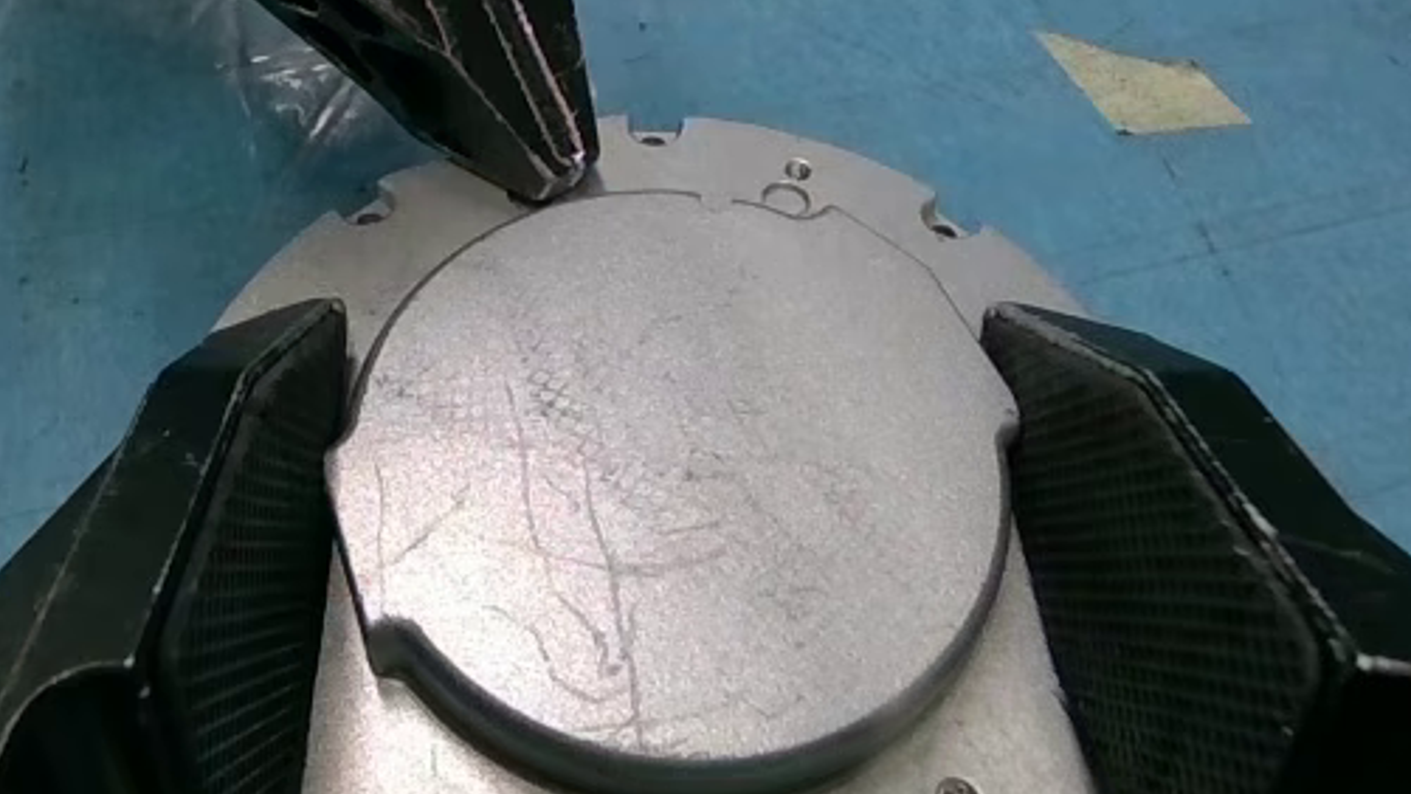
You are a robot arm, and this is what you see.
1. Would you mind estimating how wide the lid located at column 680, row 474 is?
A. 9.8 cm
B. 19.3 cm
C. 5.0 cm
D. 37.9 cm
C
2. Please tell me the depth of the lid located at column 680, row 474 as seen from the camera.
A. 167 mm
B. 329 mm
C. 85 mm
C
